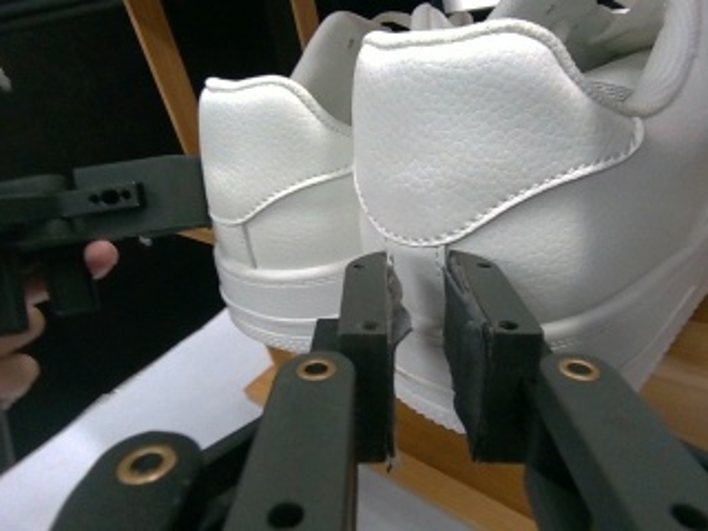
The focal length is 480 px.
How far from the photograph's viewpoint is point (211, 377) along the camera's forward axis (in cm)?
48.9

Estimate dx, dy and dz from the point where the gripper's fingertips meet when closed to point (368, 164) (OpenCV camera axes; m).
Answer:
(-0.010, -0.037, 0.036)

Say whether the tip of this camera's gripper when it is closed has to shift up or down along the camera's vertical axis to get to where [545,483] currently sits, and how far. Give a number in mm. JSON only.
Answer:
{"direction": "down", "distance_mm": 27}

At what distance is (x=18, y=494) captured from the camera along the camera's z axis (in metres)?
0.428

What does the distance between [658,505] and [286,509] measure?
0.037 metres

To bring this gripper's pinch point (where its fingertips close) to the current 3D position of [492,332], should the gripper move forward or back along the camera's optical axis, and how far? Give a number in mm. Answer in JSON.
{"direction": "back", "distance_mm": 37}

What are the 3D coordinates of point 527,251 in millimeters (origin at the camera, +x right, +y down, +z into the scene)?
(39, -3, 106)

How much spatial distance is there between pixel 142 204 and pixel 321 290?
0.285 feet

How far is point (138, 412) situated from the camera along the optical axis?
0.473m

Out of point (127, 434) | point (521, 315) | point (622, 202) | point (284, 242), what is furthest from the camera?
point (127, 434)

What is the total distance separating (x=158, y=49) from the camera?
1.065 feet

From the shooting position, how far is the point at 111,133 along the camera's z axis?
110.5cm

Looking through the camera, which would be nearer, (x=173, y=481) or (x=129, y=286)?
(x=173, y=481)

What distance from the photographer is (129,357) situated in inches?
46.27

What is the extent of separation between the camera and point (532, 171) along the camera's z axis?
98 mm

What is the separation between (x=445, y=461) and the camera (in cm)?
33.8

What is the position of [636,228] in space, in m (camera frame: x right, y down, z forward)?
(0.077, -0.010, 0.128)

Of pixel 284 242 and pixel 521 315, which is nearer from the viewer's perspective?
pixel 521 315

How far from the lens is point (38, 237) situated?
204 millimetres

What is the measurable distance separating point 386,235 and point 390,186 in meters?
0.015

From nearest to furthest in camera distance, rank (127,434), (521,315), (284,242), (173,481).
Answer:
(173,481)
(521,315)
(284,242)
(127,434)

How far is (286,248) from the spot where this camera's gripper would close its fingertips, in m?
0.092

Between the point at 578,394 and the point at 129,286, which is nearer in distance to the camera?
the point at 578,394

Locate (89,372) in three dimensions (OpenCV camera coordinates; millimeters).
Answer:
(-596, 242, 1112)

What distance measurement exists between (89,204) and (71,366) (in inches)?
41.16

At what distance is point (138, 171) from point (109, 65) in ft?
3.468

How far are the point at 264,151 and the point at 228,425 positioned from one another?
0.315 m
